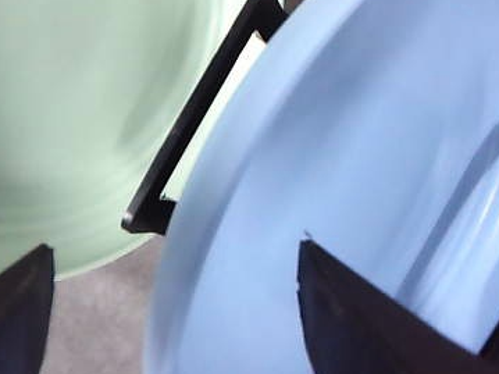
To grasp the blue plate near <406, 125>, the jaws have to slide right.
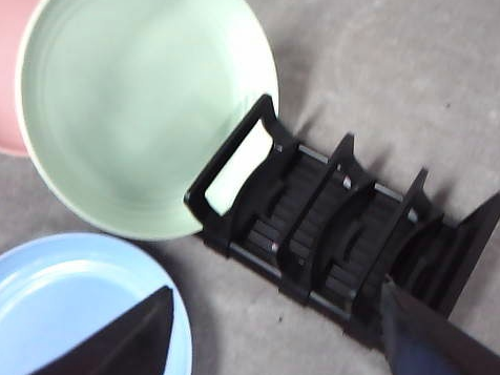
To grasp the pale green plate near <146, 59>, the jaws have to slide left.
